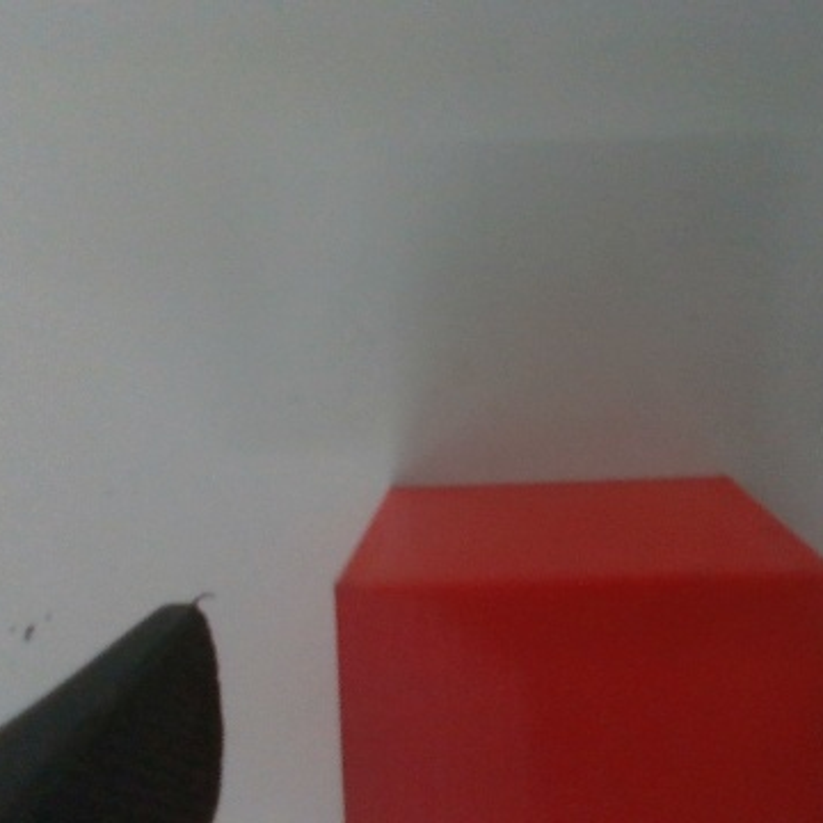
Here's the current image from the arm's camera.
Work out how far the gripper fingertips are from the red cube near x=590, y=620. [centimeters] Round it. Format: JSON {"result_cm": 2}
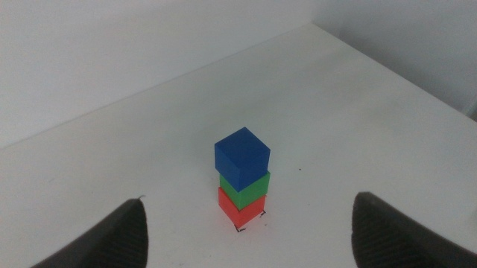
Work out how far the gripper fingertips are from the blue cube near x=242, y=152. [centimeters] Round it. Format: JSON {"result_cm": 29}
